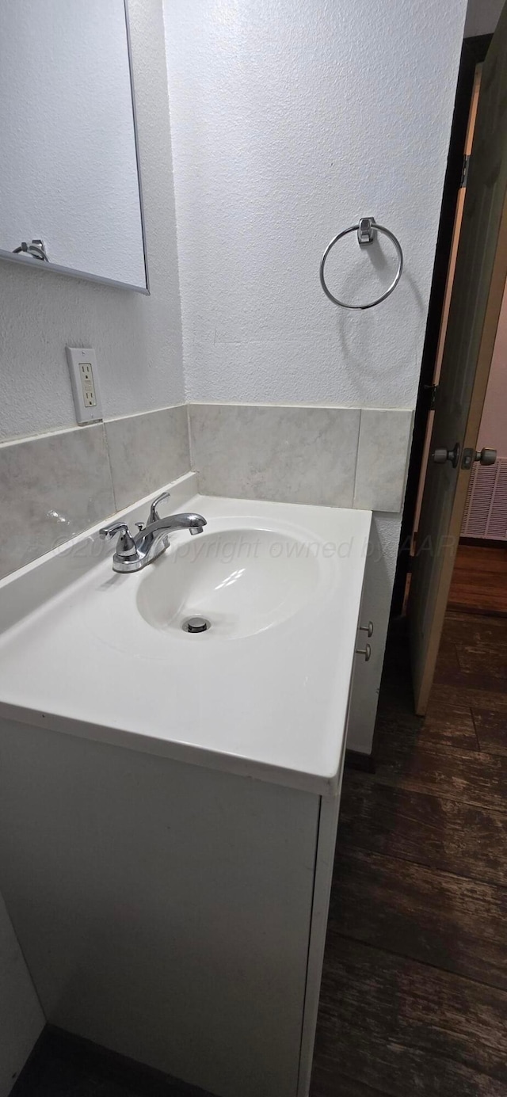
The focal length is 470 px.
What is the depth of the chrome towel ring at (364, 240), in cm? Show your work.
Opposite edges: (366, 216), (365, 311)
Real span: about 18.5 cm
Apparent span = sqrt((366 - 365)^2 + (311 - 216)^2) = 95 px
Distance from the camera = focal length * real span / apparent span = 470 * 18.5 / 95 = 91.5 cm
